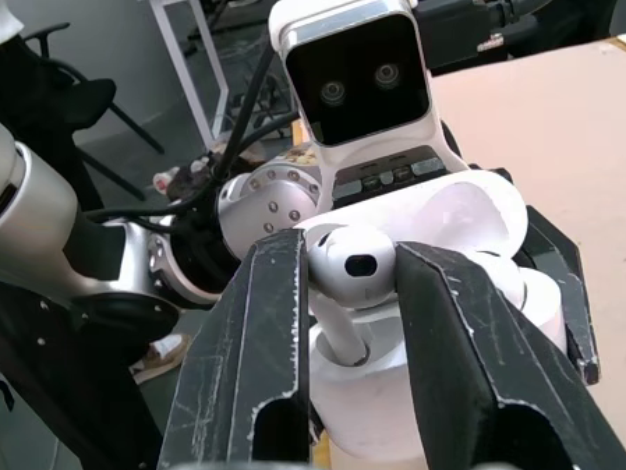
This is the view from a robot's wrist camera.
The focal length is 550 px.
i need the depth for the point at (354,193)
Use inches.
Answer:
roughly 7 in
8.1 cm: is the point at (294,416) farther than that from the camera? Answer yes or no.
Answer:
no
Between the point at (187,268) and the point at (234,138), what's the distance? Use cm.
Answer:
roughly 9 cm
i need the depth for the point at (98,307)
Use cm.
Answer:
roughly 32 cm
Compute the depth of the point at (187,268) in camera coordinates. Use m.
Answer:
roughly 0.32 m
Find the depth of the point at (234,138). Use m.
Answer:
roughly 0.26 m
